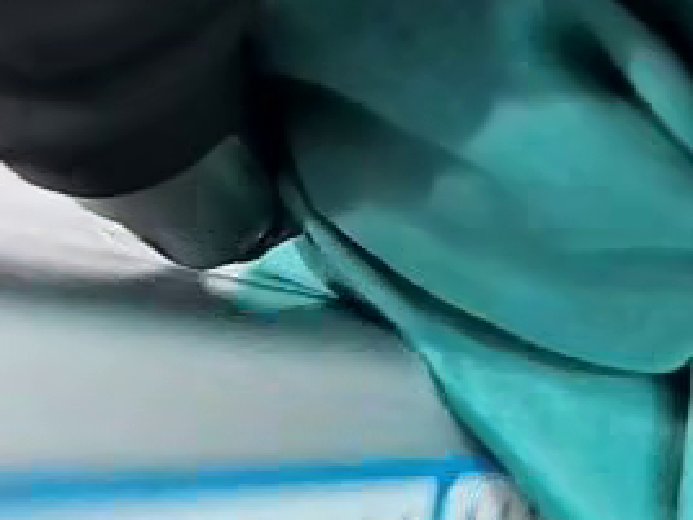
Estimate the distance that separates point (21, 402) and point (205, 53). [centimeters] 4.3 centimeters
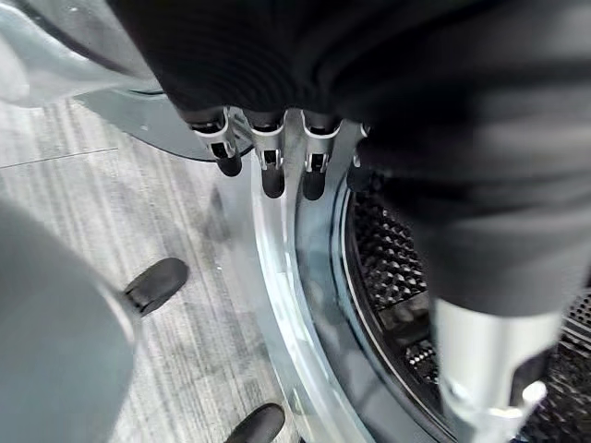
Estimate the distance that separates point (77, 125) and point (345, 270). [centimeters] 54.7 centimeters
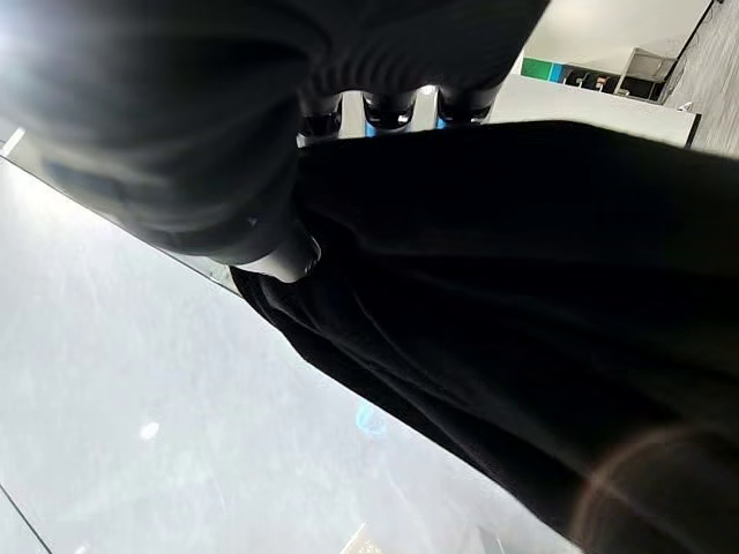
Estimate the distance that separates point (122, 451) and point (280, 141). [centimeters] 89.3 centimeters
